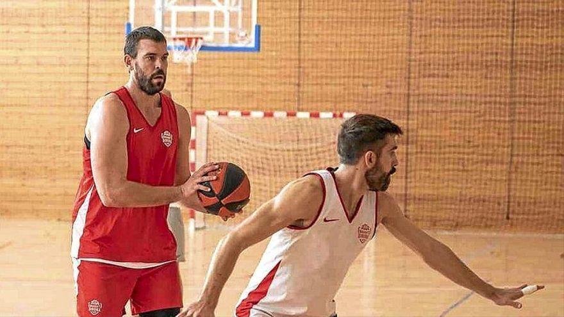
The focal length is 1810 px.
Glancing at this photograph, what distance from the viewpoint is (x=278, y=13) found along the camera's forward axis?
24.2 meters

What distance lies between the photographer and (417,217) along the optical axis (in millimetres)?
24296

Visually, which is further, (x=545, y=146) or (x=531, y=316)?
(x=545, y=146)

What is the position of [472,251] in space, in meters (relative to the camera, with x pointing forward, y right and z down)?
(20.77, 2.19, 1.07)

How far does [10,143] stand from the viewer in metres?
24.8

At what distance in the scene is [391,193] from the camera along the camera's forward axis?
24.3 meters

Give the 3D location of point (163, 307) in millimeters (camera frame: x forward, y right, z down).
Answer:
(7998, -525, 656)

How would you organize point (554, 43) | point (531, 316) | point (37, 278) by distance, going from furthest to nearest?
1. point (554, 43)
2. point (37, 278)
3. point (531, 316)

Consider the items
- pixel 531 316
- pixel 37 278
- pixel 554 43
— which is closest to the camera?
pixel 531 316

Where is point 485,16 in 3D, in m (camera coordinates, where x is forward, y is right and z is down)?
(24.13, 2.71, -1.89)

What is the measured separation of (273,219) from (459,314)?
7.31m

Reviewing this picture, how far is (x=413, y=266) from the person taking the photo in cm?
1843

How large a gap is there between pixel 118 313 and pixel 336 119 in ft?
52.1

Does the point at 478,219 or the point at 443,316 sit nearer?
the point at 443,316

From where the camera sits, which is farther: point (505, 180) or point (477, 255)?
point (505, 180)

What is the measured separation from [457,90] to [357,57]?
55.9 inches

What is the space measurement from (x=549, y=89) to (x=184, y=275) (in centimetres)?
902

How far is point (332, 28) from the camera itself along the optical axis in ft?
79.6

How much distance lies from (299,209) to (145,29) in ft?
4.87

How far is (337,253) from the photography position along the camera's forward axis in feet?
23.8

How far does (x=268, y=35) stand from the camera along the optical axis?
79.6ft

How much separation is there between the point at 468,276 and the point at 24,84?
17.6 metres

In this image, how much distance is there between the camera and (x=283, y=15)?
79.4 ft
